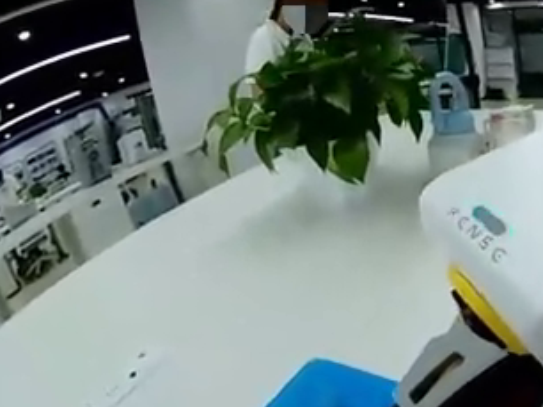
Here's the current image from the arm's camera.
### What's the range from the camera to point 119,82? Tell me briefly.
4.81m, roughly.

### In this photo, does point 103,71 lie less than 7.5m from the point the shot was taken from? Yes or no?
Yes

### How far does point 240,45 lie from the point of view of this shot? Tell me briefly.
Roughly 2.71m from the viewpoint.

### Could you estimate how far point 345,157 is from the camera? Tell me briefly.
Approximately 0.55m.

